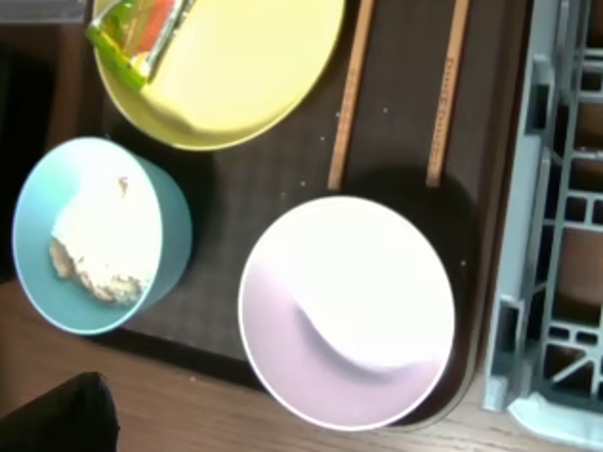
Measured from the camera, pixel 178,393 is forty-three centimetres away.
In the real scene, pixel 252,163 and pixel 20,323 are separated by twenty-three centimetres, point to point.
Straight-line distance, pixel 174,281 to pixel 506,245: twenty-four centimetres.
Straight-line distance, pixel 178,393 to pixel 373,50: twenty-six centimetres.
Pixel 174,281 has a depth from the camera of forty-one centimetres.
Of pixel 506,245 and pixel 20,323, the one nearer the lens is pixel 506,245.
